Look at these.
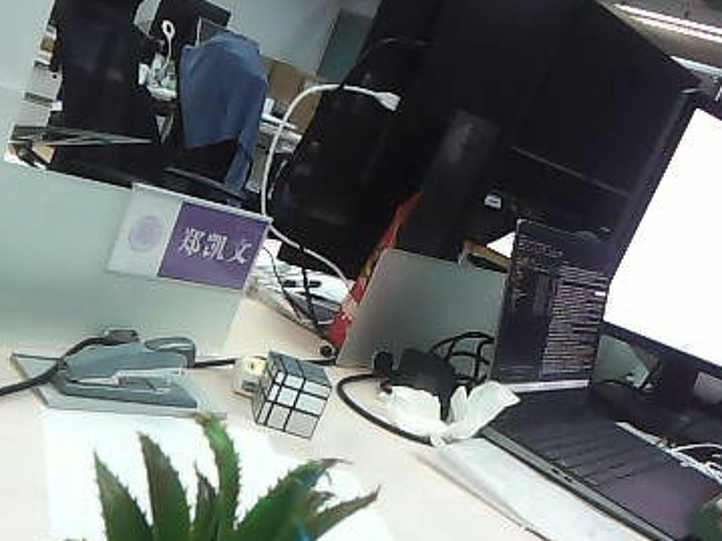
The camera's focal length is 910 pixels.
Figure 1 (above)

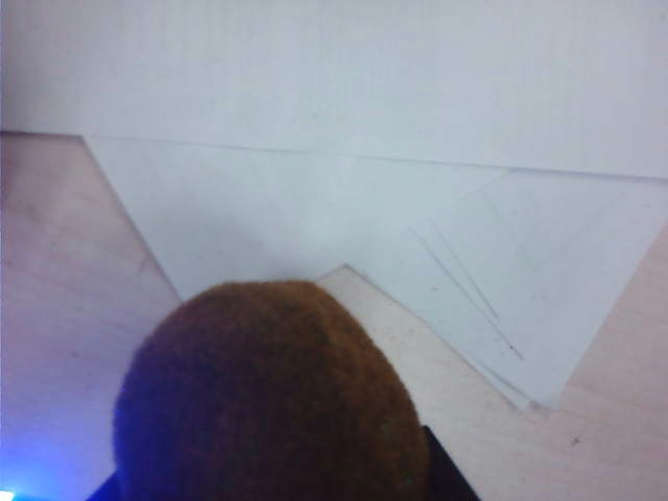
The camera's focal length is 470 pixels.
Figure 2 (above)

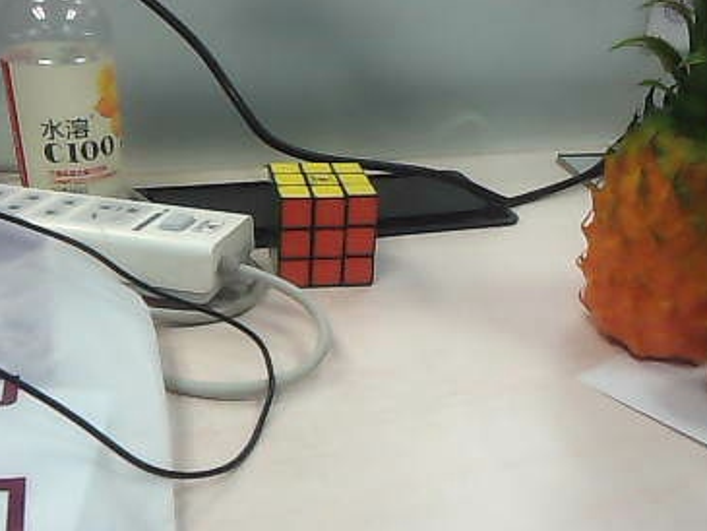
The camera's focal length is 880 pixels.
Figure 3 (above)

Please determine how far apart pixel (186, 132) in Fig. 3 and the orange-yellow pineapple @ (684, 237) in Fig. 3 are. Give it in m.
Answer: 0.40
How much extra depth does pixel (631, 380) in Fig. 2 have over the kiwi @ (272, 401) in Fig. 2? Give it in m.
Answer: 0.09
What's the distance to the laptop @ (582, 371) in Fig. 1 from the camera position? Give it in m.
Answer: 1.34
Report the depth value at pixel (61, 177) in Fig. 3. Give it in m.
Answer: 0.54
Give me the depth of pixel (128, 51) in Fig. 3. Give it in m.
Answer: 0.65
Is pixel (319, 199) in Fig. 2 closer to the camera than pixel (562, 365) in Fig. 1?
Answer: yes
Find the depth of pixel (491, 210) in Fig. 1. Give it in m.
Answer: 1.37
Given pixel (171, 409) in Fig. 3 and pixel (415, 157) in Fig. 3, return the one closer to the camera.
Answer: pixel (171, 409) in Fig. 3
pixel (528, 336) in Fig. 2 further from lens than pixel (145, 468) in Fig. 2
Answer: yes
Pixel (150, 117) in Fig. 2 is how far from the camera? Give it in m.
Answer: 0.12
